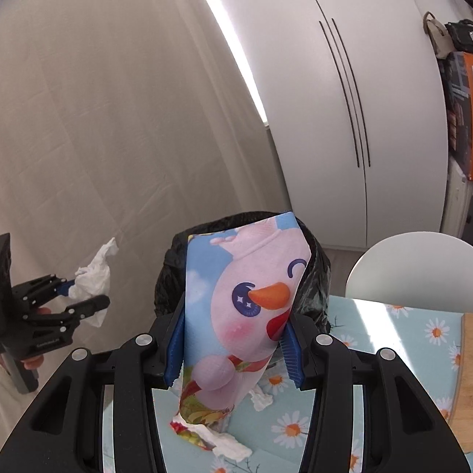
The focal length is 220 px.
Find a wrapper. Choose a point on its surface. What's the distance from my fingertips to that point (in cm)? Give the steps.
Where the fingertips would meet: at (232, 303), depth ≈ 12.9 cm
Wrapper: at (246, 291), depth ≈ 9.3 cm
Ahead = object depth − fingertip depth = 9.3 − 12.9 = -3.6 cm
Right of the fingertips ≈ 0.6 cm
Down from the fingertips ≈ -1.6 cm
Distance = √(ahead² + right² + down²) = √((-3.6)² + 0.6² + (-1.6)²) = 4.0 cm
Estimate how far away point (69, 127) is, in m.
0.417
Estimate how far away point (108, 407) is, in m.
0.341
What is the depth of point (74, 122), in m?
0.423
